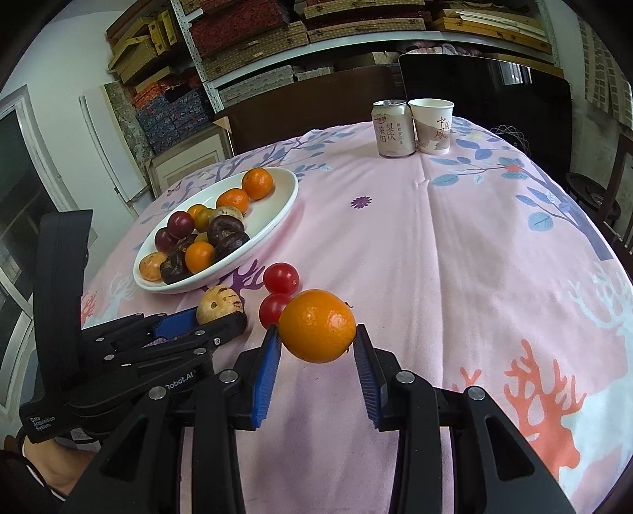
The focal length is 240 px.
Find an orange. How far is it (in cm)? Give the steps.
Pixel: (317, 324)
Opposite edges: (288, 304), (346, 349)
Apparent size = sqrt((346 - 288)^2 + (349 - 304)^2) = 73 px
Actual size ≈ 3.4 cm
Depth = focal length * actual size / apparent size = 240 * 3.4 / 73 = 11.2 cm
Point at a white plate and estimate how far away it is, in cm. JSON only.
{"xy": [267, 213], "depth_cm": 30.6}
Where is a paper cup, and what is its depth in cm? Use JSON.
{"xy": [431, 113], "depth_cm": 26.8}
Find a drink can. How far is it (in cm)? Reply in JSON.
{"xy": [392, 118], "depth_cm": 29.9}
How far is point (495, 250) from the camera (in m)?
0.166
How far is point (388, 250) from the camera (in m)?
0.211
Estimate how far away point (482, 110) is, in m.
0.706
